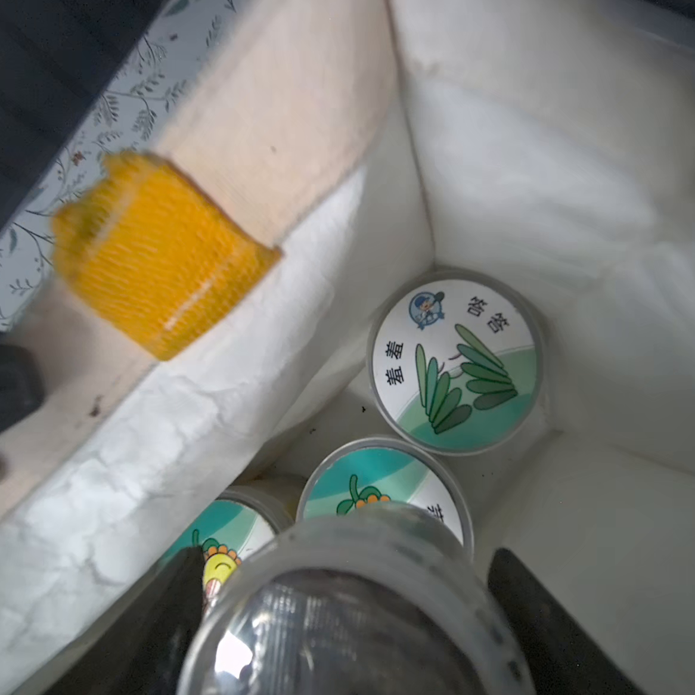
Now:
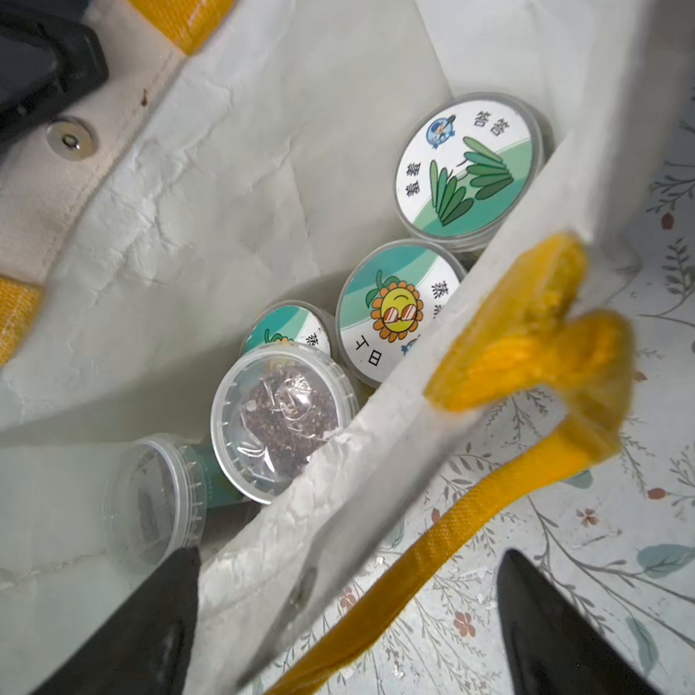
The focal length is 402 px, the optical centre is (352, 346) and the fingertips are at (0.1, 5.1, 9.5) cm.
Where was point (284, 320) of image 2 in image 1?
[223, 521]
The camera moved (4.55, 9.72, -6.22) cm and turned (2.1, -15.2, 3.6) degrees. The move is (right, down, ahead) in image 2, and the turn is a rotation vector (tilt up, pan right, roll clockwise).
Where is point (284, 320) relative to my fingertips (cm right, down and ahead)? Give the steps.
Same point in image 1: (223, 521)
Lens distortion: small
Corrected for the turn = (223, 521) rotated by (-2.1, 15.2, -3.6) degrees = (344, 535)
Shift in y = 535 - 320 = 215 px
Pixels from centre = 535 - 346 = 189 px
Depth = (focal length * move down - pixels from centre * move ahead) / shift = (402 * 9.72 - 189 * (-6.22)) / 215 = (3907.44 - (-1175.58)) / 215 = 5083.02 / 215 = 23.6 cm
Right of the camera = (x - centre x) * depth / focal length = (284 - 352) * 23.6 / 402 = -4.0 cm
Down from the camera = (y - centre y) * depth / focal length = (320 - 346) * 23.6 / 402 = -1.5 cm
From the fingertips = (right, down, depth) - fingertips = (-4.0, -1.5, 23.6) - (0.1, 5.1, 9.5) = (-4.1, -6.6, 14.1) cm
Between the fingers? no
